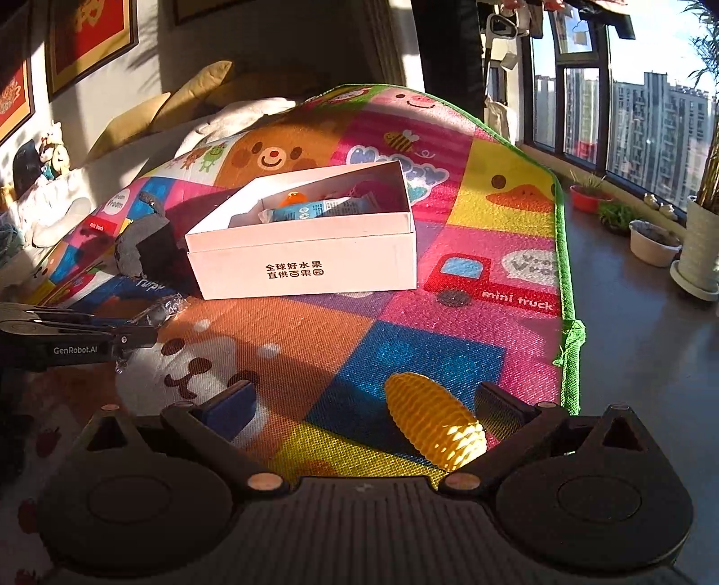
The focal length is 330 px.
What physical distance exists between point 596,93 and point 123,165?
320.7cm

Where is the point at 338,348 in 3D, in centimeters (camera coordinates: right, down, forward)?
(-1.7, 3.1, 22.8)

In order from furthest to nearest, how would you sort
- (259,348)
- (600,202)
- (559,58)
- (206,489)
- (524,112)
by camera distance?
(524,112) → (559,58) → (600,202) → (259,348) → (206,489)

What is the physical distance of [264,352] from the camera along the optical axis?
0.231m

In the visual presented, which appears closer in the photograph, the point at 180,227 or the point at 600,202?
the point at 180,227

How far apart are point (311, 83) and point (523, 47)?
304.3 centimetres

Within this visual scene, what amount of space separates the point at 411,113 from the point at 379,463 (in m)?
0.520

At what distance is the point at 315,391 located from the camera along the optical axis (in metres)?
0.198

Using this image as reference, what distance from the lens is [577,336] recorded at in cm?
20.6

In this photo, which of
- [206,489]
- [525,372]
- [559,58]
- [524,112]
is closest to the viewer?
[206,489]

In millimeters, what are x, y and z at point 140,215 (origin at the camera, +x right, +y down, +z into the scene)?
(-427, -169, 523)

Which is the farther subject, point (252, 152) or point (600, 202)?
point (600, 202)

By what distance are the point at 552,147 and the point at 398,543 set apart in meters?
3.724

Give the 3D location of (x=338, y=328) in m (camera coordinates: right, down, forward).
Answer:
(-0.019, 0.018, 0.246)

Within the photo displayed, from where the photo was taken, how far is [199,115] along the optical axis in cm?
100.4

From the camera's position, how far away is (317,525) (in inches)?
1.77

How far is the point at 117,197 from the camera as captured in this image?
0.556 m

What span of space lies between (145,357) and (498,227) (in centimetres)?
39.0

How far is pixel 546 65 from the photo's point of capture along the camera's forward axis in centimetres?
228.5

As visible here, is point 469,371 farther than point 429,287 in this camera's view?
No

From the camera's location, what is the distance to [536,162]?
1.396 feet

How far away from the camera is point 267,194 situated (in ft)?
1.400

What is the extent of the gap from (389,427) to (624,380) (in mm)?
1065
